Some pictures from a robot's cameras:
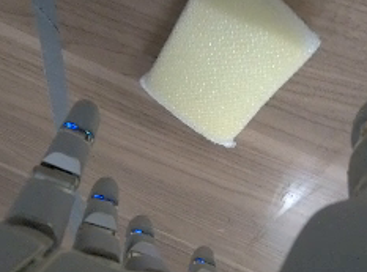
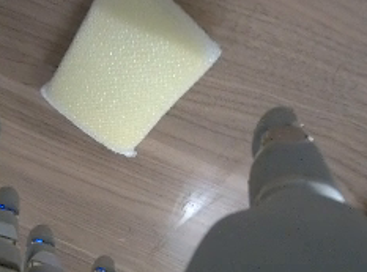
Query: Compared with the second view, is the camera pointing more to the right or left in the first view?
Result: left
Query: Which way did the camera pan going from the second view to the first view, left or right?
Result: left
